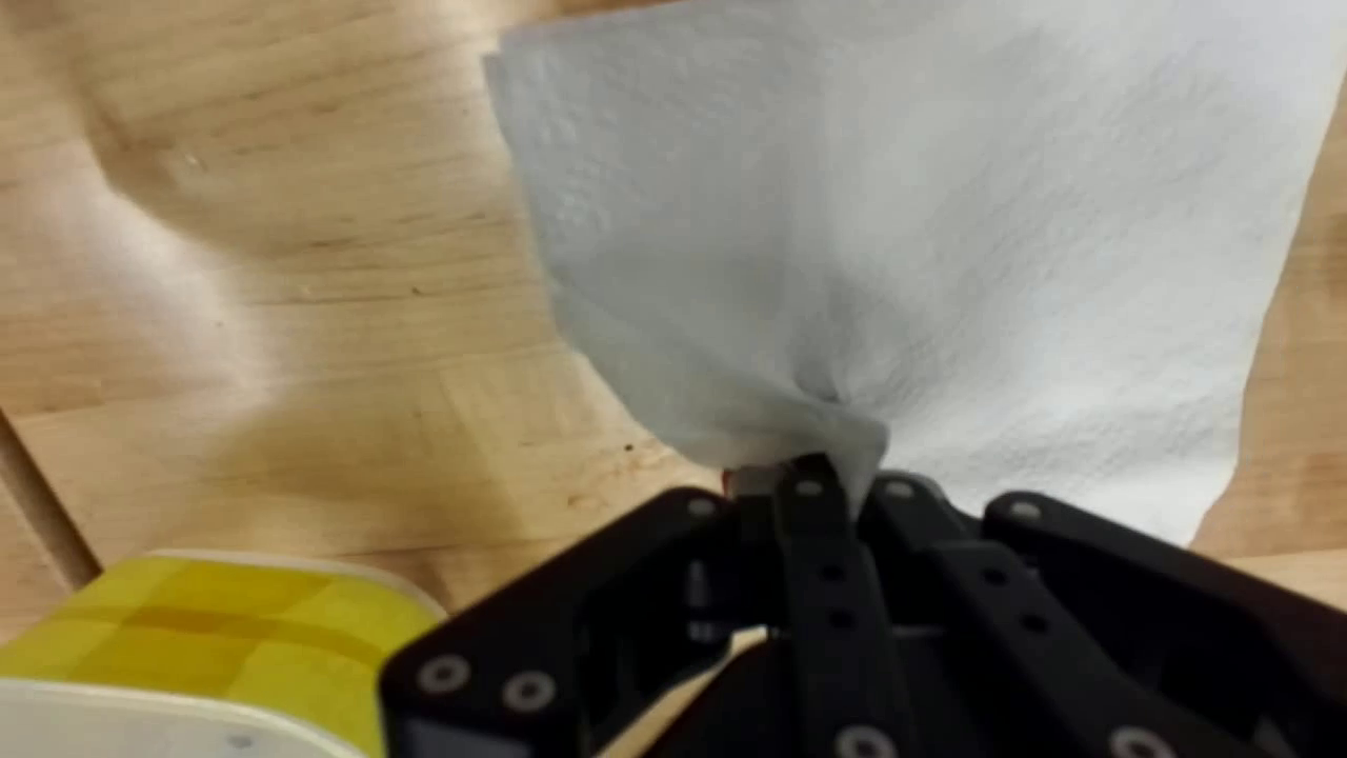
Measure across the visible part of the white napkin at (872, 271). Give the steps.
Physical size ≈ 14.4 cm
Edge pixels: (546, 271), (1279, 271)
Size in pixels = 1279 - 546 = 733 px
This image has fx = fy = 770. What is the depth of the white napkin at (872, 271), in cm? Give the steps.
Depth = focal length × physical size / size in pixels = 770 × 14.4 / 733 = 15.1 cm
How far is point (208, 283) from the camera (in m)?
0.170
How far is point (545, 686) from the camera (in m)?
0.086
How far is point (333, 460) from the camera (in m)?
0.189
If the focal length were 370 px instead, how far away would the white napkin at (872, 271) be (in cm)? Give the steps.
Depth = focal length × physical size / size in pixels = 370 × 14.4 / 733 = 7.3 cm
